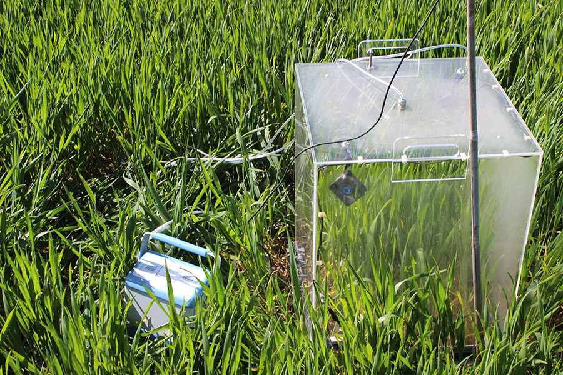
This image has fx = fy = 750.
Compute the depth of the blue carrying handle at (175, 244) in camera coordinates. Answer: About 1768 millimeters
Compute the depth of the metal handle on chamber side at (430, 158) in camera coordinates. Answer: About 1487 millimeters
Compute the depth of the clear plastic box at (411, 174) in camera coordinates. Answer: About 1521 millimeters
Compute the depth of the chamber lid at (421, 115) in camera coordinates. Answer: About 1602 millimeters
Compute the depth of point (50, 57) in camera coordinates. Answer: About 2531 millimeters
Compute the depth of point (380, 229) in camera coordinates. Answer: About 1587 millimeters
